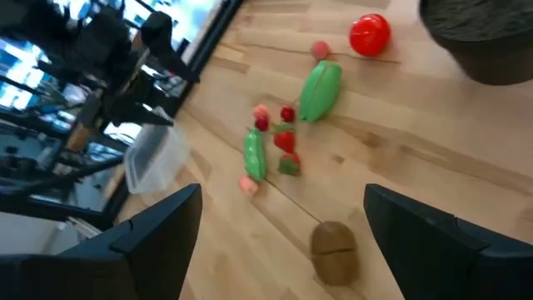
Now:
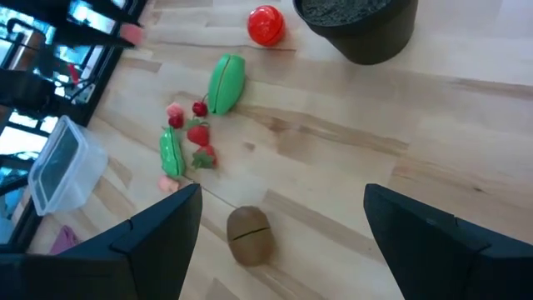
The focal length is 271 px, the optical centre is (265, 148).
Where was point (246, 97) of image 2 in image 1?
[339, 107]
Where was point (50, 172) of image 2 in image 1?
[142, 156]
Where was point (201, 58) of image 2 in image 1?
[291, 64]
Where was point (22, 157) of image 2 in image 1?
[113, 137]
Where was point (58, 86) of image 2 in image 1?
[157, 79]
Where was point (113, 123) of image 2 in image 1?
[199, 118]
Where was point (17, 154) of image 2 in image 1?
[111, 134]
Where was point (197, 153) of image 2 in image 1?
[283, 159]
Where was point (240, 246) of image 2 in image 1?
[324, 263]
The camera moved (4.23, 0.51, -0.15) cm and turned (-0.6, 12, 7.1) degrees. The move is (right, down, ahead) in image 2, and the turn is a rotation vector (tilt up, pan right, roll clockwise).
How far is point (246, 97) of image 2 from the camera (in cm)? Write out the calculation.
Match in image 1: (339, 107)
Lens distortion: small
With the camera's turn undone = (339, 107) rotated by (0.6, -12, -7.1) degrees = (275, 100)
Parallax in x = 275 - 246 = 29 px
Pixels from centre = 275 - 265 = 10 px
Depth = (focal length * move right - pixels from centre * move ahead) / parallax = (271 * 4.23 - 10 * (-0.15)) / 29 = (1146.33 - (-1.5)) / 29 = 1147.83 / 29 = 39.6 cm
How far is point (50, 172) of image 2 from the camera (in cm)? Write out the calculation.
Match in image 1: (142, 156)
Lens distortion: small
With the camera's turn undone = (142, 156) rotated by (0.6, -12, -7.1) degrees = (68, 175)
Parallax in x = 68 - 50 = 18 px
Pixels from centre = 68 - 265 = -197 px
Depth = (focal length * move right - pixels from centre * move ahead) / parallax = (271 * 4.23 - (-197) * (-0.15)) / 18 = (1146.33 - 29.55) / 18 = 1116.78 / 18 = 62.0 cm
